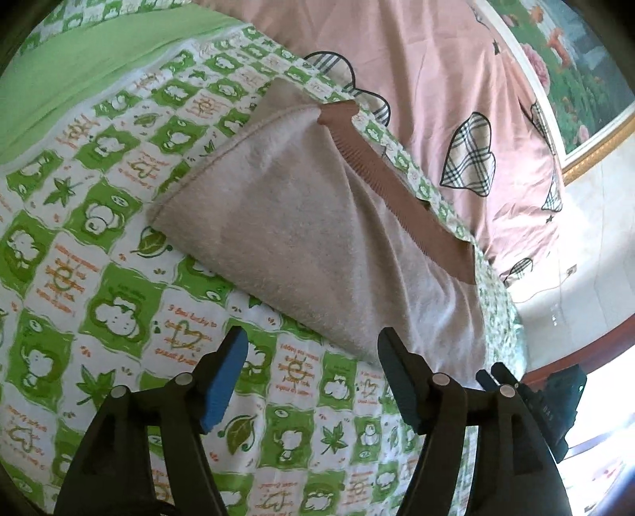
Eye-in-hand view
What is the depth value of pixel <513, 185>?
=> about 47.1 centimetres
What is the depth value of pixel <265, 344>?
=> about 15.3 centimetres
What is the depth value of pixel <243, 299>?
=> about 15.6 centimetres
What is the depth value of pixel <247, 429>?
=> about 11.8 centimetres
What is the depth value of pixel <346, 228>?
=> about 20.7 centimetres
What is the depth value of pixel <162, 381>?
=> about 10.2 centimetres
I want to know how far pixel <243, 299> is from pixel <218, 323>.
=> about 2.5 centimetres
